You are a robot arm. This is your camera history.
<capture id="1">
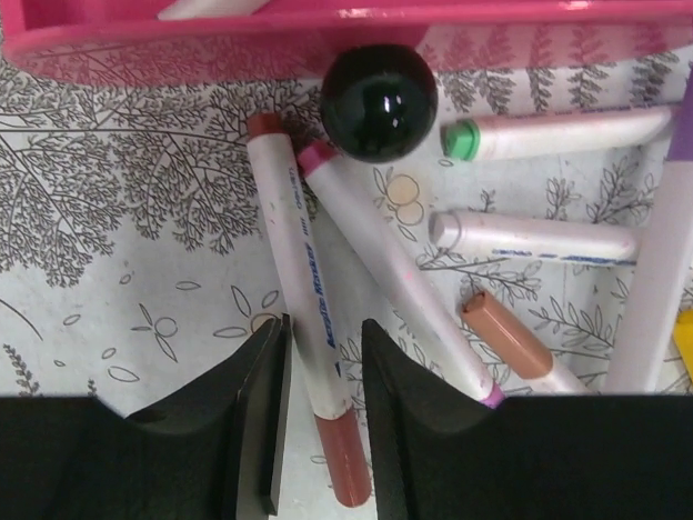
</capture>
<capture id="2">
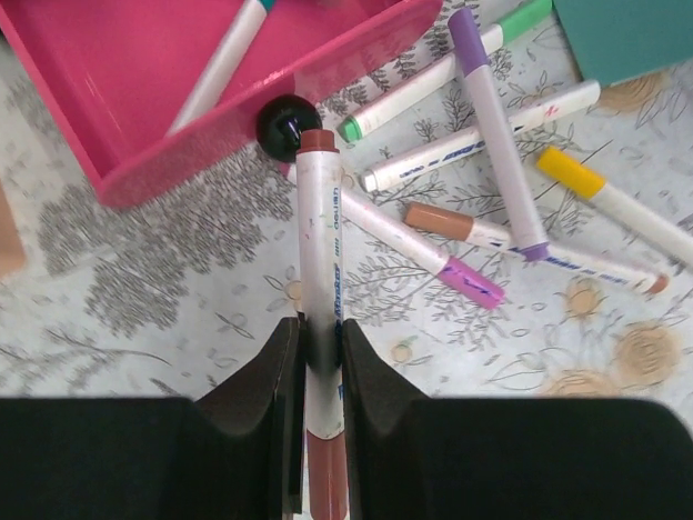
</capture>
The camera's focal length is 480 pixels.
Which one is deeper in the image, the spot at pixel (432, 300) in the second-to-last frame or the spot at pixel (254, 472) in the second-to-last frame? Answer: The spot at pixel (432, 300) in the second-to-last frame.
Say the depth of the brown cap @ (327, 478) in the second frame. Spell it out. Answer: Fourteen centimetres.
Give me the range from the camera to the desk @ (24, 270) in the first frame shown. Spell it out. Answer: Fourteen centimetres.
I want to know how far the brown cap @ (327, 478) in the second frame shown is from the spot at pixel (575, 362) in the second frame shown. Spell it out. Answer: Fourteen centimetres.
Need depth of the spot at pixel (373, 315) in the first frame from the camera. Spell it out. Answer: Fifteen centimetres.
